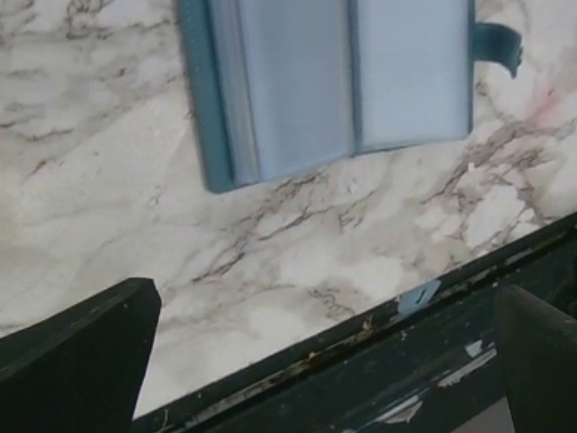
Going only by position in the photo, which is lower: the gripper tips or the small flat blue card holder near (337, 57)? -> the gripper tips
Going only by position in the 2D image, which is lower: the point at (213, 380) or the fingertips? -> the point at (213, 380)
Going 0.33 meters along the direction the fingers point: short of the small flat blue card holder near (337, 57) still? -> no
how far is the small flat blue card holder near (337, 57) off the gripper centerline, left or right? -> right: 0.003 meters
